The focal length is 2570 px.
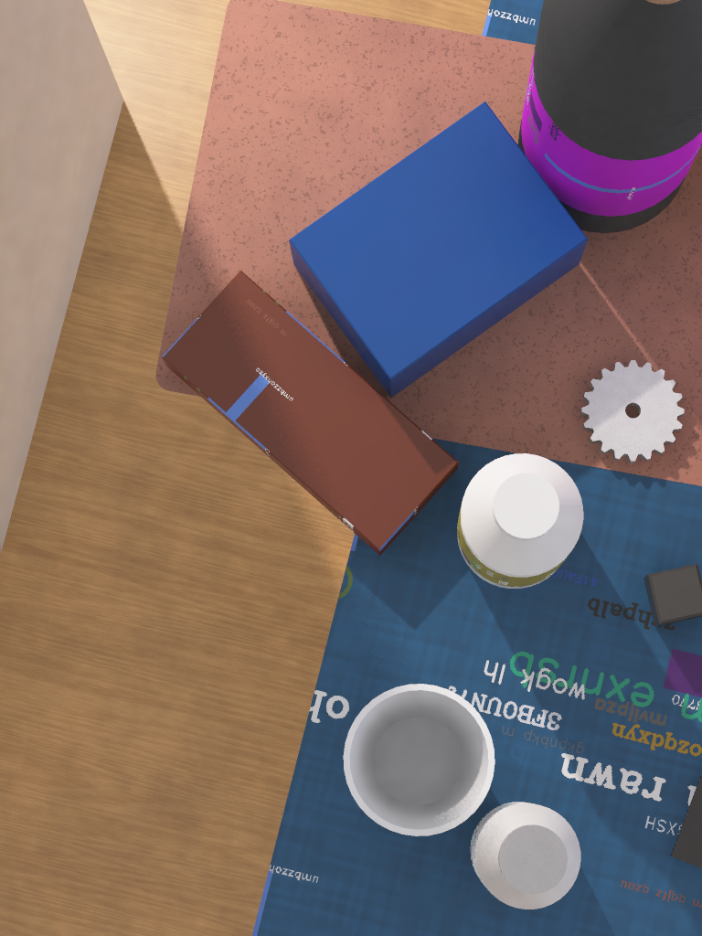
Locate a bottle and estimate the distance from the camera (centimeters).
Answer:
(526, 855), 113.0 centimeters

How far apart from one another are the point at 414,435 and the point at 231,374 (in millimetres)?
96

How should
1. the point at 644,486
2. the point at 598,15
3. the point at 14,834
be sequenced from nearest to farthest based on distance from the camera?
the point at 598,15, the point at 644,486, the point at 14,834

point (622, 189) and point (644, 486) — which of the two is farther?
point (644, 486)

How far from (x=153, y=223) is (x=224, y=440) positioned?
0.185 meters

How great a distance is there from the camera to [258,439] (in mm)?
1269

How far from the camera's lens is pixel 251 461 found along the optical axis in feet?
6.678

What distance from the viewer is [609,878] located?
126.8 centimetres

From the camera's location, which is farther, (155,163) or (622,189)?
(155,163)

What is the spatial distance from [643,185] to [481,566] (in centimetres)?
19.6

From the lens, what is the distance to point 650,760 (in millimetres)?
1274

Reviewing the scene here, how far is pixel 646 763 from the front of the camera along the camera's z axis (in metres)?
1.274

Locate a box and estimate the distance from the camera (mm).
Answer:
(438, 249), 1244 mm

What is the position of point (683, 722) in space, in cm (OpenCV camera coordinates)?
(16.5, 12.7, 127.6)

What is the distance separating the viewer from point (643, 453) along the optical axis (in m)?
1.282

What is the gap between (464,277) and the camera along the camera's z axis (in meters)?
1.242

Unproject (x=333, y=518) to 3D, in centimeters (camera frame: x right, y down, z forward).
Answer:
(-1.4, 4.0, 202.9)

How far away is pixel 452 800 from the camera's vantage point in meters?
1.244

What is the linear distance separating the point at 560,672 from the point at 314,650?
2.458ft
